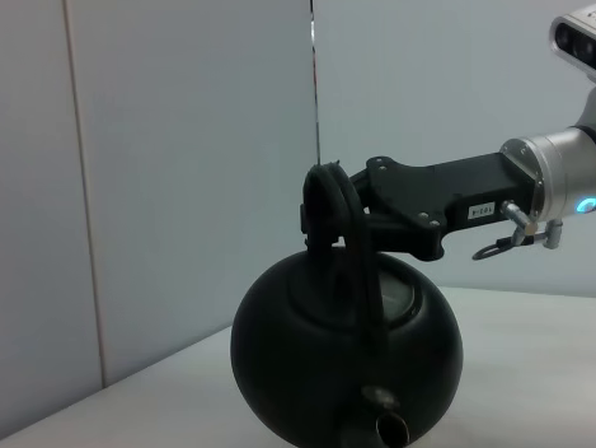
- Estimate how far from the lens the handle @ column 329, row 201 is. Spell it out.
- thirty-eight centimetres
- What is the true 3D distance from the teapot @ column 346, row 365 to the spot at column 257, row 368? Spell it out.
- five centimetres
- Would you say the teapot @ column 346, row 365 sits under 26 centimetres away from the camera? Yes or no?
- no
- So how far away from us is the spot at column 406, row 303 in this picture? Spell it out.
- thirty-eight centimetres
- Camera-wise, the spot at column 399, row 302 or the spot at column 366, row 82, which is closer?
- the spot at column 399, row 302
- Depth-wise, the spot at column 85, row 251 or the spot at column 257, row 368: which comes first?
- the spot at column 257, row 368
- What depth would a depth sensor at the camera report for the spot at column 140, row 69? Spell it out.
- sixty-eight centimetres
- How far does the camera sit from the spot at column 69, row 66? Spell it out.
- sixty-one centimetres
